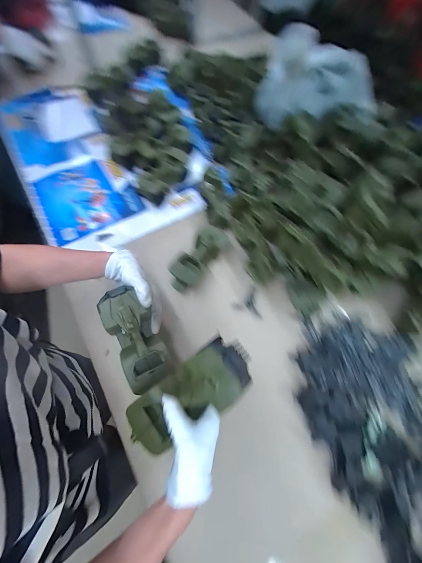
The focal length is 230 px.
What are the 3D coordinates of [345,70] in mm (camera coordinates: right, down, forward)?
(353, -552, 607)

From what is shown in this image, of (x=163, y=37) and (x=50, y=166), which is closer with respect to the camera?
(x=50, y=166)

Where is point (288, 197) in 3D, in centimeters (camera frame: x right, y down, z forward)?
(18.6, -20.1, 55.5)

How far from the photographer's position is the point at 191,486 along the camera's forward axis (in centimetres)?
27.5

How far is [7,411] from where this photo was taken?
198 millimetres

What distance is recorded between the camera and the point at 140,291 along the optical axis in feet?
1.277

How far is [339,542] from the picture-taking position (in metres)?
0.413

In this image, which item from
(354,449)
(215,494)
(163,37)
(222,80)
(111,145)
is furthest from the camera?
(163,37)

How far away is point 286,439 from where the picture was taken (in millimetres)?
517

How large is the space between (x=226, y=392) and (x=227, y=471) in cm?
36.1

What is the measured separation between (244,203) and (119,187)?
0.379 metres

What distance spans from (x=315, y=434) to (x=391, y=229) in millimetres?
470

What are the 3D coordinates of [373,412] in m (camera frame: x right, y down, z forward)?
(0.352, 0.284, 0.500)

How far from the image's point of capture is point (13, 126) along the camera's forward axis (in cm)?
74.9

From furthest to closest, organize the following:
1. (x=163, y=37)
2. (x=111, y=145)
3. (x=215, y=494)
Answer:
(x=163, y=37)
(x=111, y=145)
(x=215, y=494)

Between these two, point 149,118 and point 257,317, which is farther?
point 149,118

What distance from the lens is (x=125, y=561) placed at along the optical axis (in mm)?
243

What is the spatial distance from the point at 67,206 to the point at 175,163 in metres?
0.330

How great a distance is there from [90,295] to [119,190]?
0.328 metres

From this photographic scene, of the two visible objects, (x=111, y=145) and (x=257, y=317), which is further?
(x=111, y=145)

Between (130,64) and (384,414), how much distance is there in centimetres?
134.7

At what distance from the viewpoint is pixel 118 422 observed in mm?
470

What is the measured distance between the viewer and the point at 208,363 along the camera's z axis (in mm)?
298
